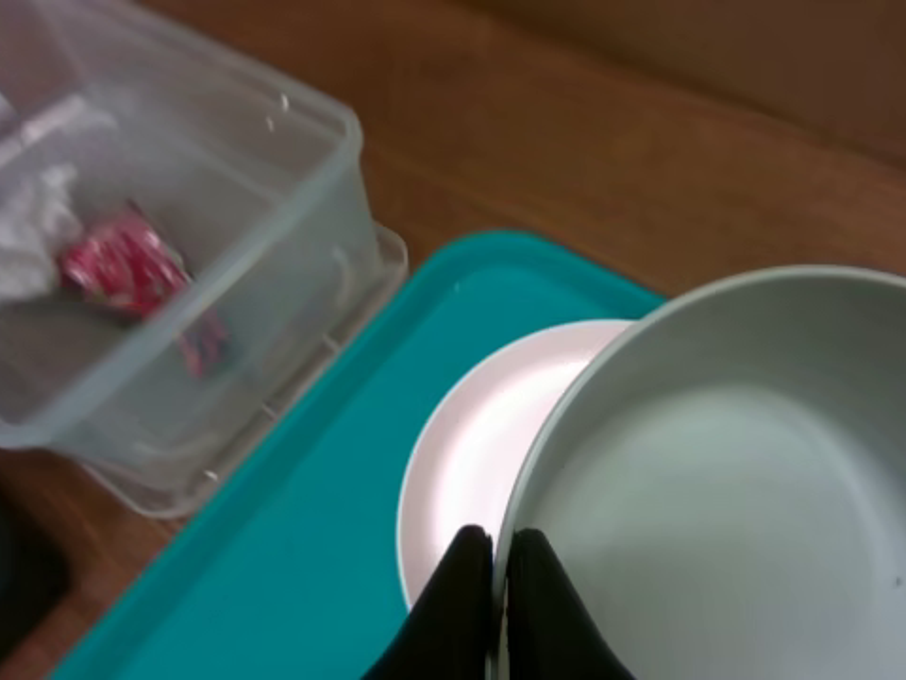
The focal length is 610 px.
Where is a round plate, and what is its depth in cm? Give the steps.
Position in the image: (489, 416)
Edge pixels: (400, 578), (556, 328)
Size in pixels = sqrt((556 - 400)**2 + (578 - 328)**2) = 295 px
Real size ~ 13.3 cm
Depth = focal length * real size / size in pixels = 610 * 13.3 / 295 = 27.5 cm
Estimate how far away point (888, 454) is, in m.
0.139
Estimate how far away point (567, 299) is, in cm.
33.4
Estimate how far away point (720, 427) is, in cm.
15.0
